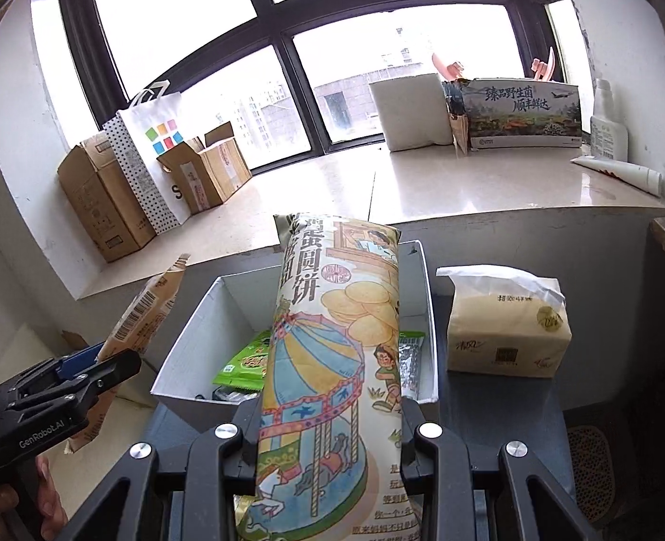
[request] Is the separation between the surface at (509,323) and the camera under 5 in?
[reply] Nope
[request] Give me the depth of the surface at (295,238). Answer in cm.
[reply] 11.6 cm
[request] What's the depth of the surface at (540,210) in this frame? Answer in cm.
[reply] 30.3 cm
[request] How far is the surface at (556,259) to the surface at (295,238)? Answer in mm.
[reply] 398 mm
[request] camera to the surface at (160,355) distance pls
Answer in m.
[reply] 0.699 m
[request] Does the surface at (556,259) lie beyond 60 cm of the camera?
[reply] Nope
